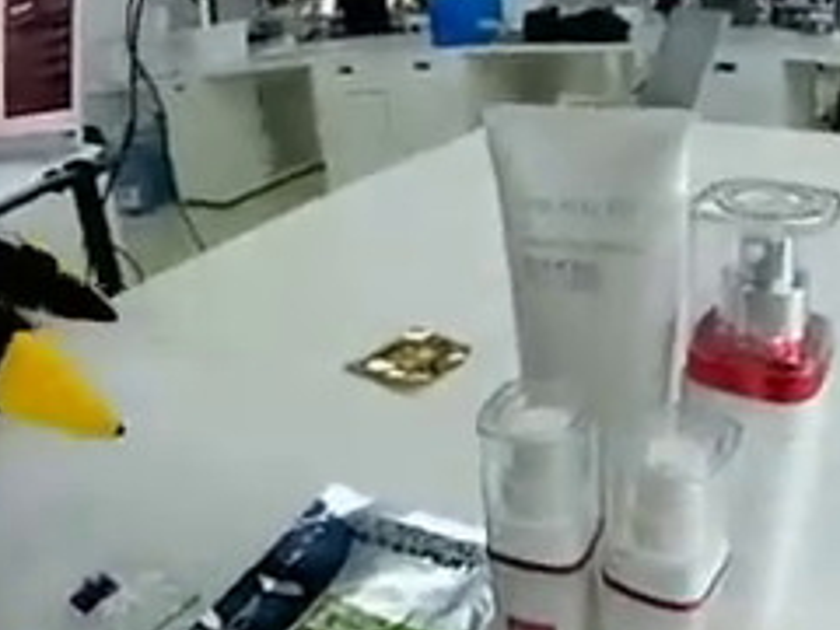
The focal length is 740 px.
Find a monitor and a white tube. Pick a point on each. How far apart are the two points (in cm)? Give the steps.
Monitor: at (15, 12), depth ≈ 64.7 cm
White tube: at (593, 183), depth ≈ 19.8 cm
Difference across the image ≈ 63.5 cm
Depth difference = 64.7 - 19.8 = 44.9 cm
Distance = √(difference across the image² + depth difference²) = √(63.5² + 44.9²) = 77.8 cm
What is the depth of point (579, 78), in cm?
278.3
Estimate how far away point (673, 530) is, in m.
0.17
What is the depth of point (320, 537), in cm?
32.5
